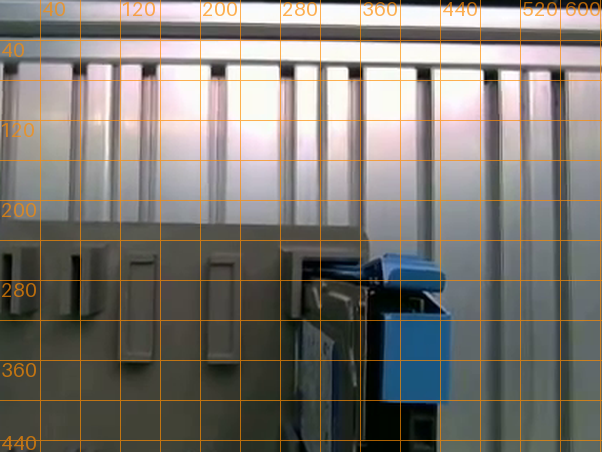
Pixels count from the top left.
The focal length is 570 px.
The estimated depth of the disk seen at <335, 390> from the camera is 205 millimetres.
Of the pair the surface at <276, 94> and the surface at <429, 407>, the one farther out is the surface at <276, 94>.
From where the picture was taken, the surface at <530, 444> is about 336 millimetres away.
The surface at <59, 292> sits 299 millimetres from the camera.
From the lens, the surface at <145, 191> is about 318 millimetres away.
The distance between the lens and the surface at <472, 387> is 333 millimetres.
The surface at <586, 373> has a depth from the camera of 342 millimetres.
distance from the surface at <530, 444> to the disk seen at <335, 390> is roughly 188 millimetres
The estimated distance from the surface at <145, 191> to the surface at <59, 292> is 73 millimetres.
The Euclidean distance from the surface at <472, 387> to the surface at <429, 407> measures 174 millimetres.
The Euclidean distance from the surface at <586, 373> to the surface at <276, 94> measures 239 millimetres.
